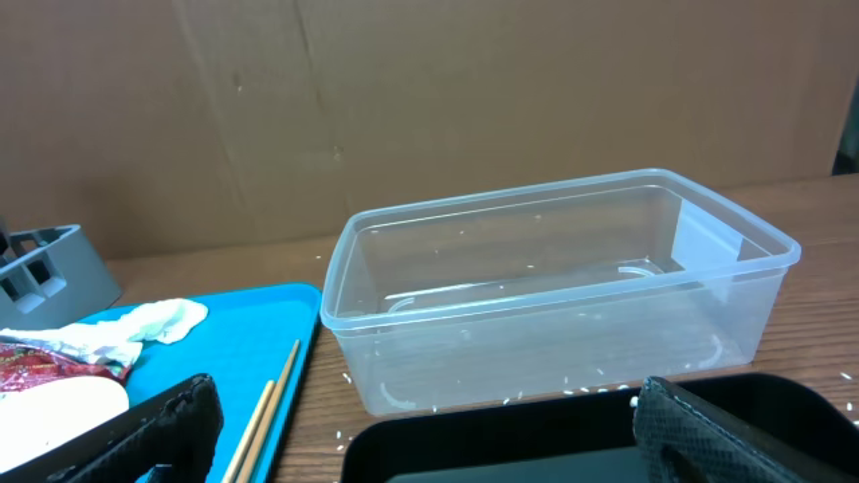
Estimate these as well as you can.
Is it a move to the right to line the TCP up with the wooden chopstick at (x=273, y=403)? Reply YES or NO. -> NO
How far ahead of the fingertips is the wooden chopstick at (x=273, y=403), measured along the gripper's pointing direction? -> 187 mm
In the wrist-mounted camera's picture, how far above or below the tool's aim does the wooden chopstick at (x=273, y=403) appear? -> down: 191 mm
